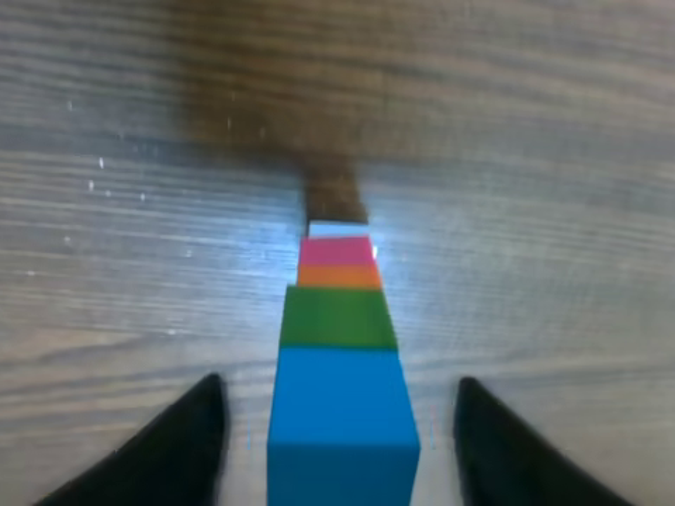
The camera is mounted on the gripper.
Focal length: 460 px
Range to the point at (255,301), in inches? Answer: The camera is 8.3 in from the point at (255,301).
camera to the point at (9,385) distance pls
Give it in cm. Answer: The camera is 22.2 cm from the point at (9,385).
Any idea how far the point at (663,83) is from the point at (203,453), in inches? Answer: Estimated: 8.3 in.
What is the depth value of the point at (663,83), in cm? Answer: It's about 18.3 cm away.
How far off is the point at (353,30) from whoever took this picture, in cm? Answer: Around 17.1 cm.
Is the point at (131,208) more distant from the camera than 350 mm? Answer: No.
